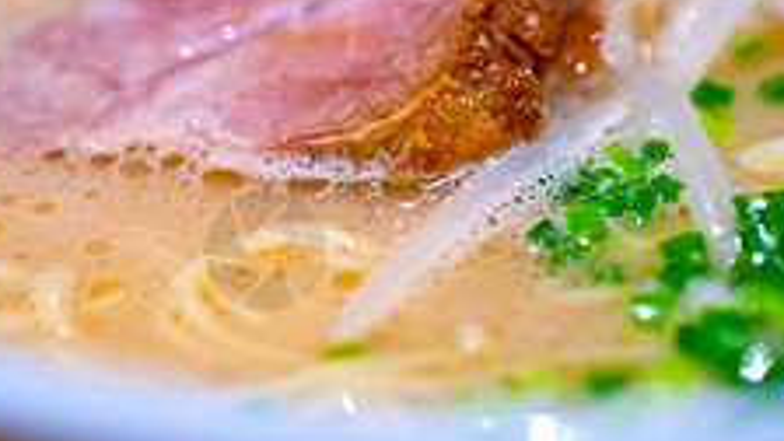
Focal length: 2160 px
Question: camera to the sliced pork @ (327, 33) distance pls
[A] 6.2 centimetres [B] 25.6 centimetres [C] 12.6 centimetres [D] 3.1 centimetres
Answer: [B]

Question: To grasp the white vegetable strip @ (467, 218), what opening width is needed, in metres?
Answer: 0.005 metres

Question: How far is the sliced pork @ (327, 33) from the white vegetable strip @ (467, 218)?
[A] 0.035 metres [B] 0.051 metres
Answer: [A]

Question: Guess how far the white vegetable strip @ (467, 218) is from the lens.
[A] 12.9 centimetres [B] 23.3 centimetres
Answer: [B]

